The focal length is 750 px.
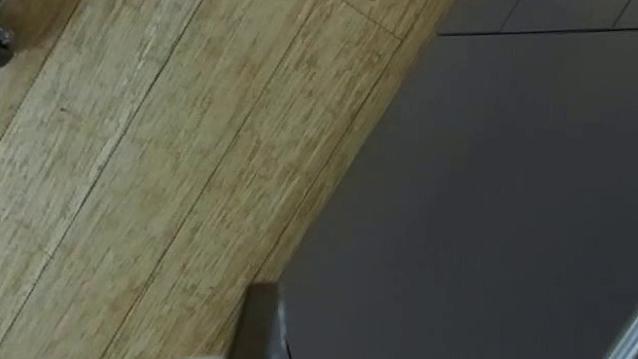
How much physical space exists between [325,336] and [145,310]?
443 millimetres

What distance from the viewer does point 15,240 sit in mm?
1078

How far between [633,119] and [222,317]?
78.2 centimetres

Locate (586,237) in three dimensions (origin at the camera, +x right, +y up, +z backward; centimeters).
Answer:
(16.5, -3.6, -45.9)

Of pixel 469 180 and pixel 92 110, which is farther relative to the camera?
pixel 92 110

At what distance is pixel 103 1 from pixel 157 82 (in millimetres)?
127

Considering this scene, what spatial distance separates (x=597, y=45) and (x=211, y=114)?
624mm

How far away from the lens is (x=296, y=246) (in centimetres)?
112.8

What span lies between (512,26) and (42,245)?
0.714m

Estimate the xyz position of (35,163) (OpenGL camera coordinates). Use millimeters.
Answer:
(-394, 22, -1066)

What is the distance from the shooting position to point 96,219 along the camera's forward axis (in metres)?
1.091

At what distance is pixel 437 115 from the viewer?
824 millimetres

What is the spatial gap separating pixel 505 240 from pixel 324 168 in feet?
1.952

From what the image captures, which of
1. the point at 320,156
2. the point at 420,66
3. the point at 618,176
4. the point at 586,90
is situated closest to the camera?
the point at 618,176

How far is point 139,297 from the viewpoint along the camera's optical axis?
111.7 centimetres

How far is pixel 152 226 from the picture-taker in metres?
1.104

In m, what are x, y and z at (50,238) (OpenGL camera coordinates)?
(-0.382, -0.085, -1.086)

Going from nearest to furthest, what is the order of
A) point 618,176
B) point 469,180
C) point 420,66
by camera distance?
point 618,176 < point 469,180 < point 420,66

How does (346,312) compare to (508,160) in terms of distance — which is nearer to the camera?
(508,160)

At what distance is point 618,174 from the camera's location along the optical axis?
0.465 m

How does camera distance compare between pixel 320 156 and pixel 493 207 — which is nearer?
pixel 493 207

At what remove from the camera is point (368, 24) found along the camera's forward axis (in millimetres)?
1100

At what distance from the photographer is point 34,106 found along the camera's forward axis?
1055mm
